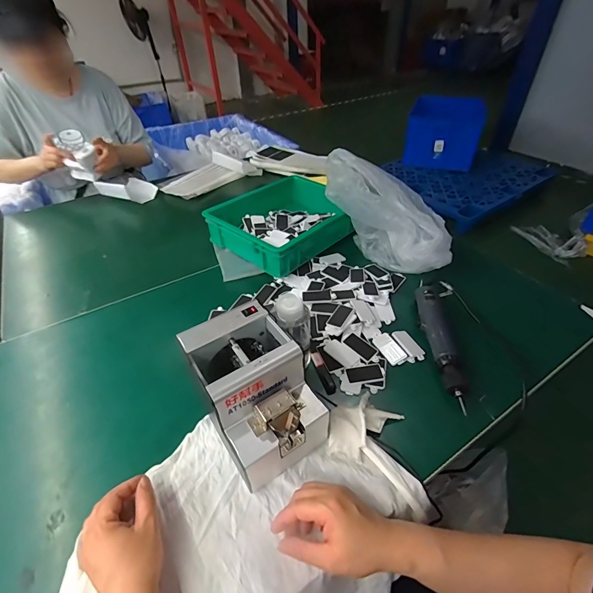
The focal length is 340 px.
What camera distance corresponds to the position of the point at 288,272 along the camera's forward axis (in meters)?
0.745

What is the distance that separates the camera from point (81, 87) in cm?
106.9

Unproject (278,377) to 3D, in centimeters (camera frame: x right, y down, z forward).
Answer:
(-2.3, 10.2, 42.3)

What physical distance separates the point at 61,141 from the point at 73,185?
0.441 ft

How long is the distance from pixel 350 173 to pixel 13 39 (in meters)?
0.957

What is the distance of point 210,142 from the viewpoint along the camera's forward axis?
1664 mm

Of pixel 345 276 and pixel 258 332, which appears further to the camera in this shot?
pixel 345 276

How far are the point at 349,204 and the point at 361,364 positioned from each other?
1.107ft

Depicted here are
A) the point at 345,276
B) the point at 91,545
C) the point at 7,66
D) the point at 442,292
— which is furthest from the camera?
the point at 7,66

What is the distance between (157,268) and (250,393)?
0.532 meters

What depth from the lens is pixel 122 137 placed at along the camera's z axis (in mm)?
1173

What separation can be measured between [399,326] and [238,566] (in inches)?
17.41

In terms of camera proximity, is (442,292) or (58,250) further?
(58,250)

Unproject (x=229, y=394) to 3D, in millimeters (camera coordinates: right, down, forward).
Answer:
(-77, 113, 388)

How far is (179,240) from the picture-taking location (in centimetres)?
88.4

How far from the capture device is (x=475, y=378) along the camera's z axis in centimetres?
53.2

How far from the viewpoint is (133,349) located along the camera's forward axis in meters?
0.635

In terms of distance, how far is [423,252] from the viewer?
660 mm

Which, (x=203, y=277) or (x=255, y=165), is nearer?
(x=203, y=277)

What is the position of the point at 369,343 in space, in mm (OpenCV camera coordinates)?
(131, 85, 601)

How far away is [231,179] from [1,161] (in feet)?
2.204

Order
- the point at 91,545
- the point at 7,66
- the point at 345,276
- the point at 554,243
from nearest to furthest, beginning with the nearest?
the point at 91,545
the point at 345,276
the point at 7,66
the point at 554,243

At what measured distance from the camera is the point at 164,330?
65.9cm
